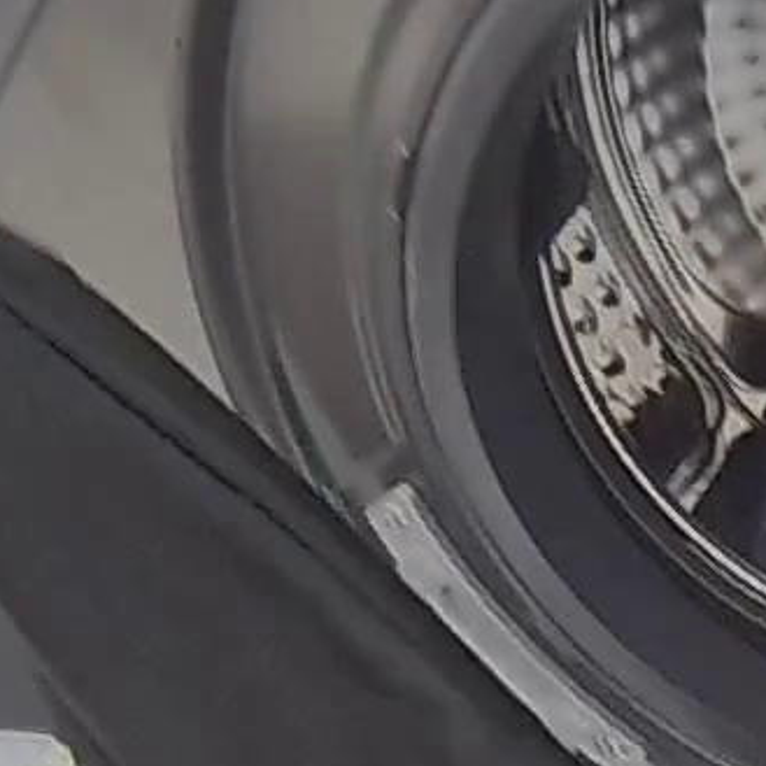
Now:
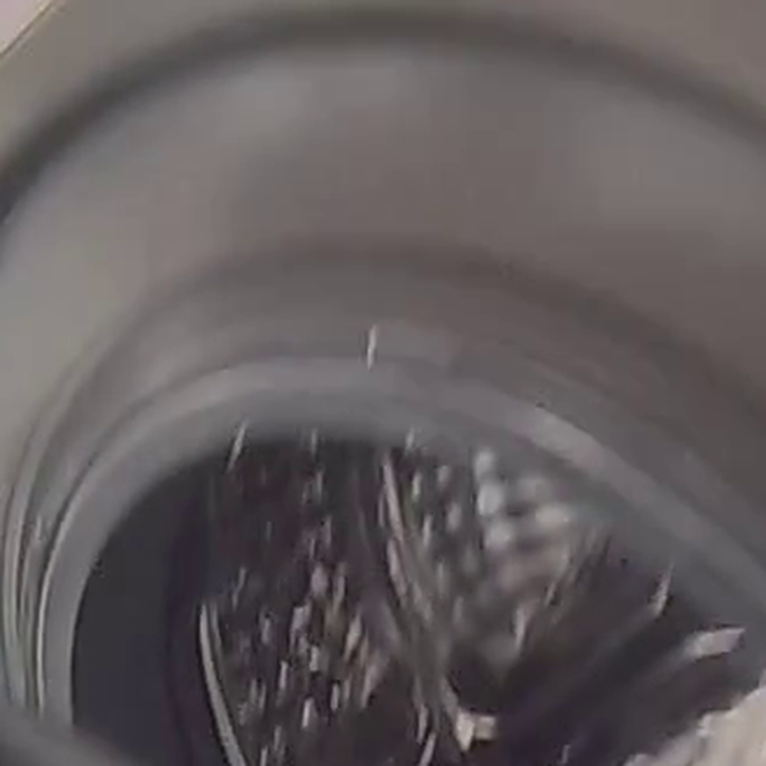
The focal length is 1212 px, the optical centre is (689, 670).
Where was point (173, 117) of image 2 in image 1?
out of view
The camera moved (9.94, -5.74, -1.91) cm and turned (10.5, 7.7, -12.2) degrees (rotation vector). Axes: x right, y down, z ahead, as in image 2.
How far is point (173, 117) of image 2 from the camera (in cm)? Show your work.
In image 1: out of view, so can't triangulate
Depth ≈ 25.0 cm
